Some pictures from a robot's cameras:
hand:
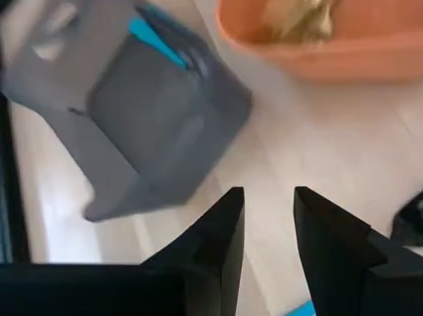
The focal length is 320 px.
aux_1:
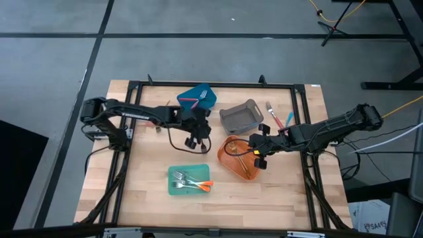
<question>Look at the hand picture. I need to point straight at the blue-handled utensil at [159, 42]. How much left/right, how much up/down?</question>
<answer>Left 88 millimetres, then up 41 millimetres.</answer>
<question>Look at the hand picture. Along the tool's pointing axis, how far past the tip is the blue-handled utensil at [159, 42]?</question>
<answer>Around 229 millimetres.</answer>
